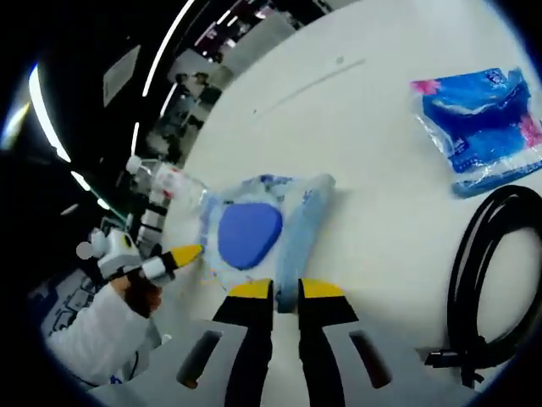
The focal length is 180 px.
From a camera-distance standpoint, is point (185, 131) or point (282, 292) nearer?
point (282, 292)

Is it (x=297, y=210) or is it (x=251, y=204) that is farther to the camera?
(x=251, y=204)

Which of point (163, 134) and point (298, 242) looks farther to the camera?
point (163, 134)

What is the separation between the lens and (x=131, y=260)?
189mm

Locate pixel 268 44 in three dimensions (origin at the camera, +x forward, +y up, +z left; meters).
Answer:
(0.677, 0.796, 0.061)

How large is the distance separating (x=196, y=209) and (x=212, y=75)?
250.7cm

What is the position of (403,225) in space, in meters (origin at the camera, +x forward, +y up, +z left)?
(0.096, -0.017, -0.079)

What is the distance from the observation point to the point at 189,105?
373.4cm

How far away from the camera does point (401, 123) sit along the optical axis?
11.8cm

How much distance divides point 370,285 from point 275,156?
18.0 cm

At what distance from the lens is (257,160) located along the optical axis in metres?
0.252

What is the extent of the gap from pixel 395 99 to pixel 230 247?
23.2 centimetres

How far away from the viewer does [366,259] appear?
4.14 inches

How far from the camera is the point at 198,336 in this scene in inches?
1.89

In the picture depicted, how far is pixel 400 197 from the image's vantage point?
10.3 cm

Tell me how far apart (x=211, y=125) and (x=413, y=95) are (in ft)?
2.215

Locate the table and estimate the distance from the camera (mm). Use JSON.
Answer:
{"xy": [373, 161], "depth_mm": 128}

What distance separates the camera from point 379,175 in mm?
121
